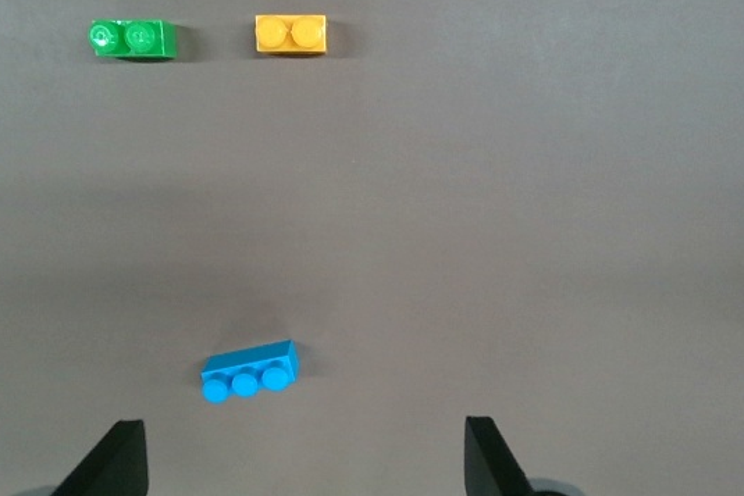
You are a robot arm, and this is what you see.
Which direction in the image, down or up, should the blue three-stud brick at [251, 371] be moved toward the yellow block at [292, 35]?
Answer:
up
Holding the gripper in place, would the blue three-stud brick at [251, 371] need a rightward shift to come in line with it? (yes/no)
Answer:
yes
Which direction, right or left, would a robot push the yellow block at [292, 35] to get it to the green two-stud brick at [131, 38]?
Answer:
left
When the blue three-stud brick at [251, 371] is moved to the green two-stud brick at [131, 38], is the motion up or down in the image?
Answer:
up
